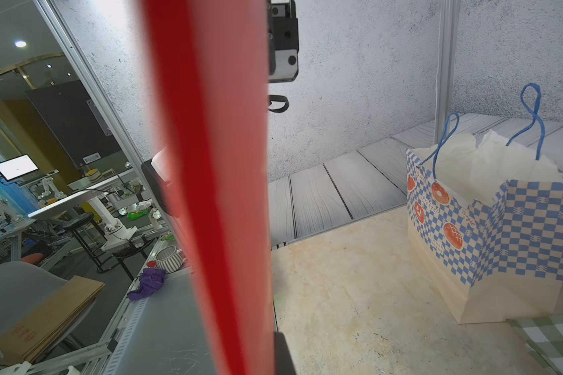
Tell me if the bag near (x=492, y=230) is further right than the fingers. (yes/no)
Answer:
yes
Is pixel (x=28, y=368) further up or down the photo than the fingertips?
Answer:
down
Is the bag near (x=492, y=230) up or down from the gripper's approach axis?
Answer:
down
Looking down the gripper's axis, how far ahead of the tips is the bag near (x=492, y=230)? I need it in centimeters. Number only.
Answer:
24.8
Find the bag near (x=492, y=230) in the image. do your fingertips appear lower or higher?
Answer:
lower
